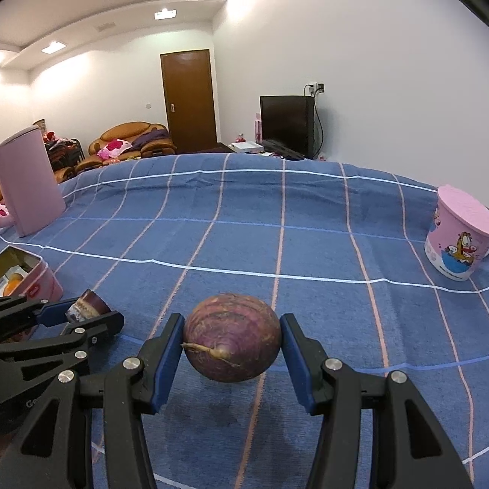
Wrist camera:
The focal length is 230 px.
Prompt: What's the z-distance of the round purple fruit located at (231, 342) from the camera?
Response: 9.2 cm

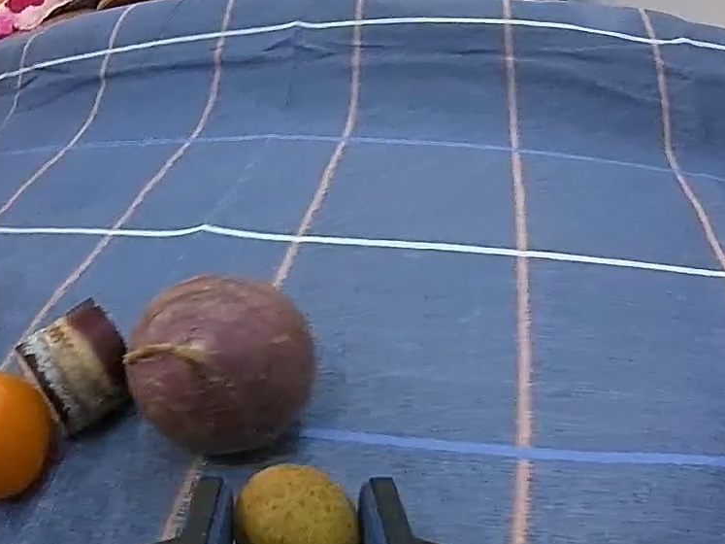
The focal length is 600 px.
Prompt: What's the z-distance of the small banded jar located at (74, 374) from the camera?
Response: 16.4 cm

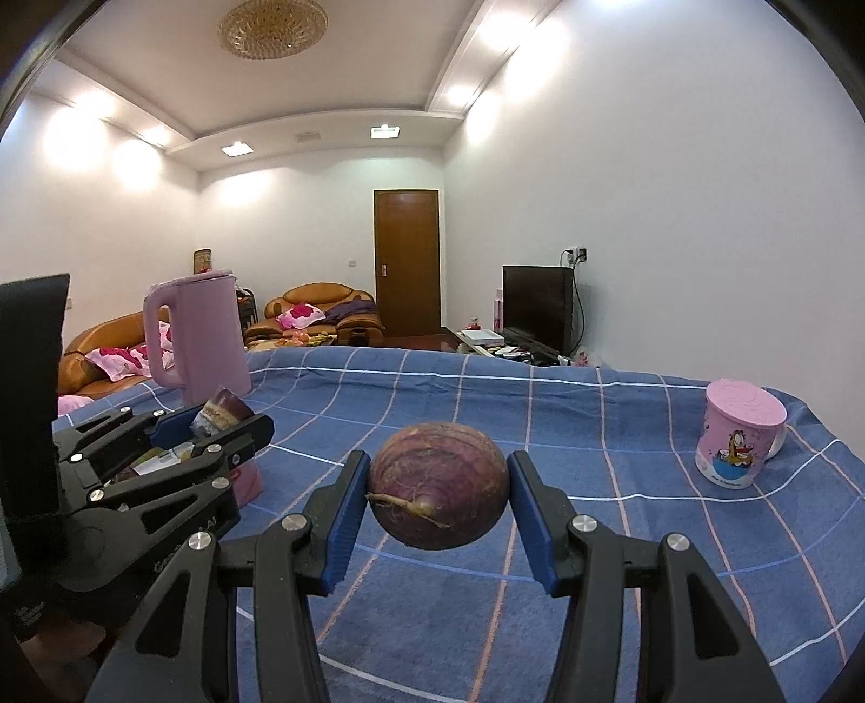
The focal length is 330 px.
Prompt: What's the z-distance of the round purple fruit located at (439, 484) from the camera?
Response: 9.4 cm

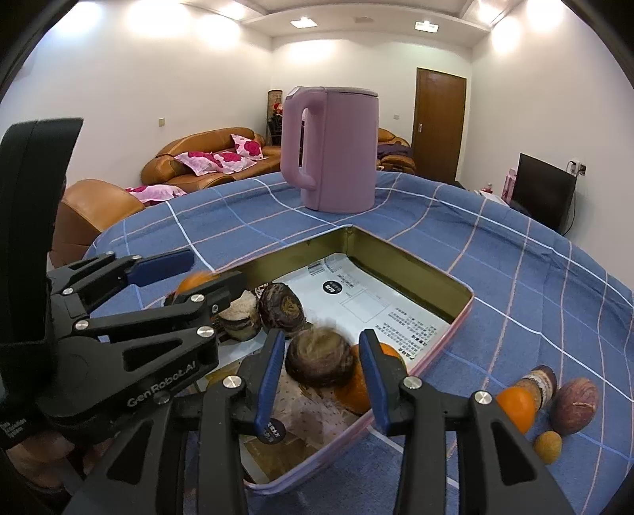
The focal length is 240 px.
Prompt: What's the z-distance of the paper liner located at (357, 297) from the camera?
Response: 22.9 cm

